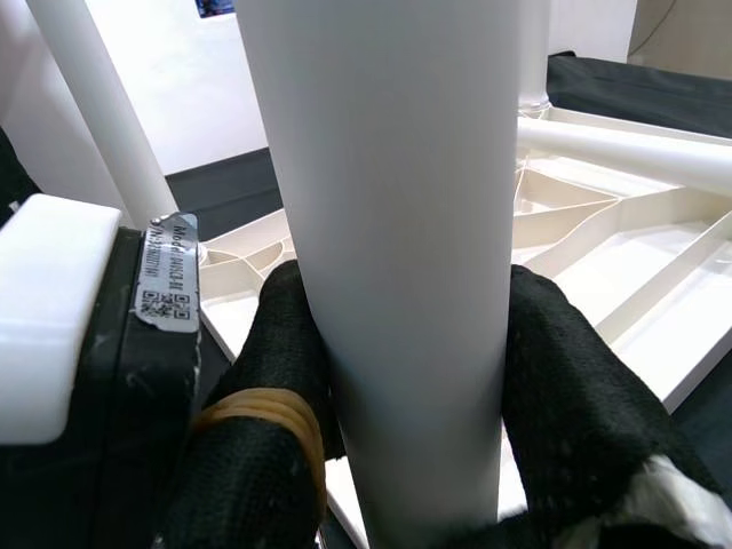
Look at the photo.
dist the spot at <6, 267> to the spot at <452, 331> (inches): 2.2
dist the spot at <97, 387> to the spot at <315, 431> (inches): 1.0
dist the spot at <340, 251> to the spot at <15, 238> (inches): 1.7
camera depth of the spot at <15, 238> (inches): 2.4
